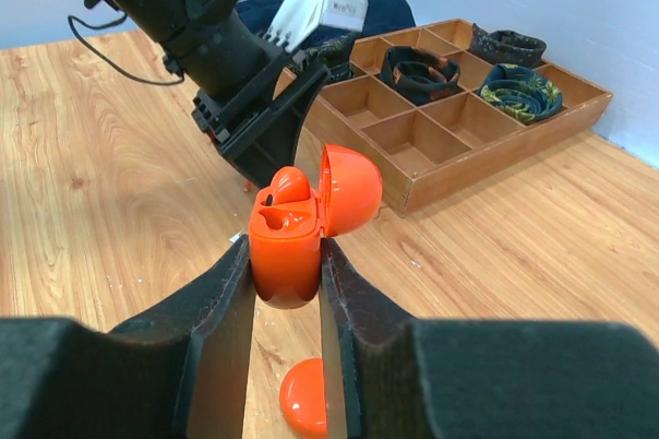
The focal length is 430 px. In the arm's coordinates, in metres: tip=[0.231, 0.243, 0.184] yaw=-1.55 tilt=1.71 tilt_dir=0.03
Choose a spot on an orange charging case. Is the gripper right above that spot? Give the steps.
Orange charging case: pixel (291, 218)
Going straight down, the gripper lands at: (288, 247)
Offset right in the picture ≈ 0.000 m
Offset up in the picture ≈ -0.010 m (as if seen from straight overhead; perspective puts the point's pixel above the landing spot)
Picture right, in the arm's axes = (cos(yaw), sin(yaw)) = (cos(-1.55), sin(-1.55)) = (0.021, -1.000)
Picture up, in the arm's axes = (-sin(yaw), cos(yaw)) = (1.000, 0.021)
Move = offset right × picture right + offset up × picture up = 0.000 × (0.021, -1.000) + (-0.010) × (1.000, 0.021) = (-0.010, 0.000) m
New position = tip + move = (0.231, 0.243) + (-0.010, 0.000) = (0.221, 0.243) m
Length of the move = √((-0.010)² + 0.000²) = 0.010 m
Lined up (within 0.02 m)? 0.010 < 0.02, so yes
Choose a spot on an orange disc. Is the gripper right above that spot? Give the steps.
Orange disc: pixel (303, 406)
Going straight down, the gripper lands at: (288, 247)
Offset right in the picture ≈ 0.018 m
Offset up in the picture ≈ 0.007 m (as if seen from straight overhead; perspective puts the point's pixel below the landing spot)
Picture right, in the arm's axes = (cos(yaw), sin(yaw)) = (cos(-1.55), sin(-1.55)) = (0.021, -1.000)
Picture up, in the arm's axes = (-sin(yaw), cos(yaw)) = (1.000, 0.021)
Move = offset right × picture right + offset up × picture up = 0.018 × (0.021, -1.000) + 0.007 × (1.000, 0.021) = (0.007, -0.018) m
New position = tip + move = (0.231, 0.243) + (0.007, -0.018) = (0.238, 0.225) m
Length of the move = √(0.007² + (-0.018)²) = 0.019 m
Lined up (within 0.02 m)? 0.019 < 0.02, so yes
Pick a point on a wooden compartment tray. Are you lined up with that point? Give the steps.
Wooden compartment tray: pixel (442, 145)
Going straight down, the gripper lands at: (288, 247)
Offset right in the picture ≈ 0.165 m
Offset up in the picture ≈ 0.272 m
Picture right, in the arm's axes = (cos(yaw), sin(yaw)) = (cos(-1.55), sin(-1.55)) = (0.021, -1.000)
Picture up, in the arm's axes = (-sin(yaw), cos(yaw)) = (1.000, 0.021)
Move = offset right × picture right + offset up × picture up = 0.165 × (0.021, -1.000) + 0.272 × (1.000, 0.021) = (0.275, -0.159) m
New position = tip + move = (0.231, 0.243) + (0.275, -0.159) = (0.506, 0.084) m
Length of the move = √(0.275² + (-0.159)²) = 0.318 m
Lined up (within 0.02 m)? 0.318 ≥ 0.02, so no
